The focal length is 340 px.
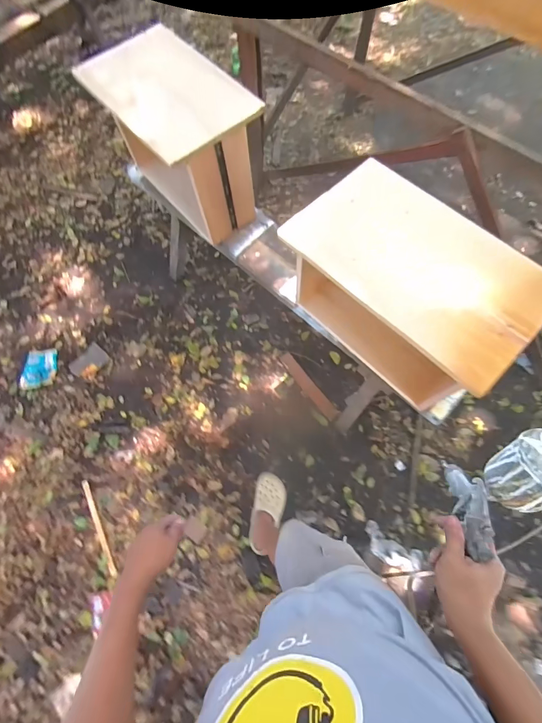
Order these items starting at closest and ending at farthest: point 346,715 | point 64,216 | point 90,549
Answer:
1. point 346,715
2. point 90,549
3. point 64,216

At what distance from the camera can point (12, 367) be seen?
4.731ft

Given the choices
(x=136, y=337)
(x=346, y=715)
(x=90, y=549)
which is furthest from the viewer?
(x=136, y=337)

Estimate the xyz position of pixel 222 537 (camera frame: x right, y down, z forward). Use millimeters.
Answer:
(-171, 628, 1201)

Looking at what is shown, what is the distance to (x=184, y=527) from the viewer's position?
1.204 m

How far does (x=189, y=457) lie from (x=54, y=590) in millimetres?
590

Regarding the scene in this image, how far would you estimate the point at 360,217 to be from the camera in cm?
78.0

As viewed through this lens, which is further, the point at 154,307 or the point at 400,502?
the point at 154,307

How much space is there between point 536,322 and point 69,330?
164.5 cm

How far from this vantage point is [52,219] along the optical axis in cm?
166.4

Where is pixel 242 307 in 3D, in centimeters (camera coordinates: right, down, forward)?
(-13.1, -25.1, 155.8)

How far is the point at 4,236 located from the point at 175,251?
0.873 metres

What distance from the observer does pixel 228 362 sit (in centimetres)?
146.7

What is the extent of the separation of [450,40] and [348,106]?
76.7 cm

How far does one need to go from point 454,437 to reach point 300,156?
1.561 meters

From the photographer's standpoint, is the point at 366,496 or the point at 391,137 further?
the point at 391,137

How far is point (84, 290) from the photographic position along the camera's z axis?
5.145ft

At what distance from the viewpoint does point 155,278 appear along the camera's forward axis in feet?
5.219

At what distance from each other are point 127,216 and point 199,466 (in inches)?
50.44

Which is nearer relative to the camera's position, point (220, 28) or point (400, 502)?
point (400, 502)

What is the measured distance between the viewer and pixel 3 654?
3.443 ft

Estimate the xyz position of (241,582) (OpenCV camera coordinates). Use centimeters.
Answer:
(-9.9, 74.4, 113.6)

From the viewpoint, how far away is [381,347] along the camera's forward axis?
1.087 metres
